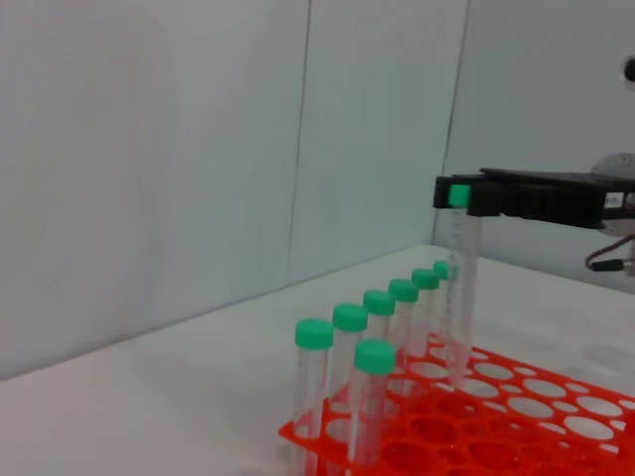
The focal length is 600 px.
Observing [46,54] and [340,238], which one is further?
[340,238]

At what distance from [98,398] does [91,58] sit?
10.24 inches

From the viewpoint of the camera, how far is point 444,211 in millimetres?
1000

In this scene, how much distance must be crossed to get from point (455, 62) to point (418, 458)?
2.440ft

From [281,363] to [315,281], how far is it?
0.774 ft

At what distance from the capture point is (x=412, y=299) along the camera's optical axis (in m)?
0.415

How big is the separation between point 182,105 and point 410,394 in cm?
32.4

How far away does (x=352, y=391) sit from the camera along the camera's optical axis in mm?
323

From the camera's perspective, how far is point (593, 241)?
2.878 ft

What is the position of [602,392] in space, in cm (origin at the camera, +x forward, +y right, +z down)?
(43.2, 20.7, 10.8)

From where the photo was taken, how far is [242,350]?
555mm

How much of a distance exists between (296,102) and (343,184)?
0.148 metres

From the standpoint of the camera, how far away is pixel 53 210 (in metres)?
0.476

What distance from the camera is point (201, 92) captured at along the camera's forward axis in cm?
56.5

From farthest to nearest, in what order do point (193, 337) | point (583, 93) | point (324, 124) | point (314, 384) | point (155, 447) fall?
point (583, 93), point (324, 124), point (193, 337), point (155, 447), point (314, 384)

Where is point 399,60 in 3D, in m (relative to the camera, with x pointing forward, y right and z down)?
(0.819, 0.119, -0.242)

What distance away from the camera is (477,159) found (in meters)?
0.959

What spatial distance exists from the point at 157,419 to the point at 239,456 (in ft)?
0.233

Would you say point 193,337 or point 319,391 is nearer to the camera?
point 319,391

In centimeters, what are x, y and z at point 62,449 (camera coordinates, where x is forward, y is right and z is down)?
(39.1, -15.9, 13.4)

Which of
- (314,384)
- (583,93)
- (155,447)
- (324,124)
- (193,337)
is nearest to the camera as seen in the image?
(314,384)

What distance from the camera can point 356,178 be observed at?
2.637 ft

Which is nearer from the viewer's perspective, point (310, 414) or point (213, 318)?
point (310, 414)
